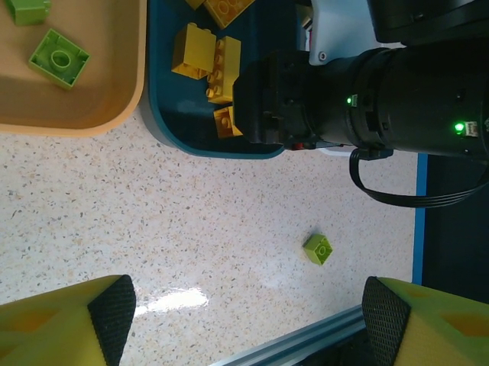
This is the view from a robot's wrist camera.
Prompt: Would turning the camera to the left make the green brick near x=21, y=13 drift toward the edge of the frame?
Response: no

Prompt: Suppose you trimmed away the right half of the picture. Would most of the orange tray near x=108, y=28 remain?
Response: yes

